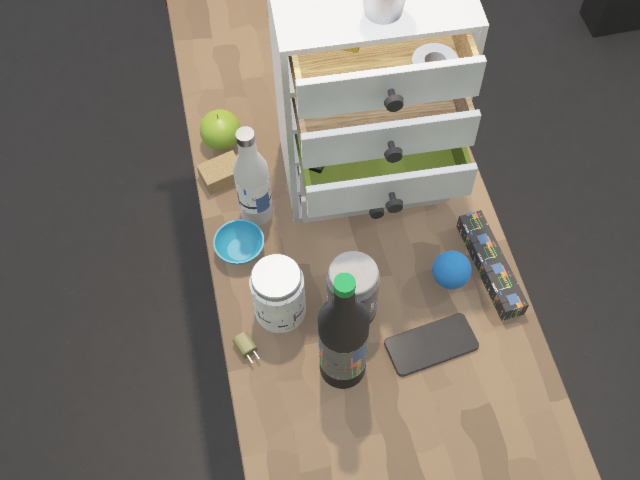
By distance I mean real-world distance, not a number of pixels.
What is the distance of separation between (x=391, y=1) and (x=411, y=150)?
229 mm

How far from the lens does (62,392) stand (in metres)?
2.262

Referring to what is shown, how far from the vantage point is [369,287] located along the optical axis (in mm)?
1211

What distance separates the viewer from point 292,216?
1442 mm

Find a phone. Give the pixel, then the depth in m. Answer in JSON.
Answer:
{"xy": [431, 344], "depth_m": 1.298}

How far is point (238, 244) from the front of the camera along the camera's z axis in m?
1.408

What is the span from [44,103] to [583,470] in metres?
2.312

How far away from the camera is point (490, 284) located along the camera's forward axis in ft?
4.362

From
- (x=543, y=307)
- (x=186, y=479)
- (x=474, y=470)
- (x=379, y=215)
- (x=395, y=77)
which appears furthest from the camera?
(x=543, y=307)

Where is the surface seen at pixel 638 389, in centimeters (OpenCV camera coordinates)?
(91.5, 42.9, 223.9)

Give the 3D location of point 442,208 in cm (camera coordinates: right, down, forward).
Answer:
(22.7, -5.8, 144.5)

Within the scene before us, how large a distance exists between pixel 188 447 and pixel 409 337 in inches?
43.01

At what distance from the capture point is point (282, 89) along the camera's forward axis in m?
1.134

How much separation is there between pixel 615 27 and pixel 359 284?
2.182 meters

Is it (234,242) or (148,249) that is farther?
(148,249)

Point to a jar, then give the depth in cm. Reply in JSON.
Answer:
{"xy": [278, 293], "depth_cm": 121.5}

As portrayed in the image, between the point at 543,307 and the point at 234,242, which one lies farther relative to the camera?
the point at 543,307

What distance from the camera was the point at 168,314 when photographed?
7.823 ft

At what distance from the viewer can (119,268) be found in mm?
2470
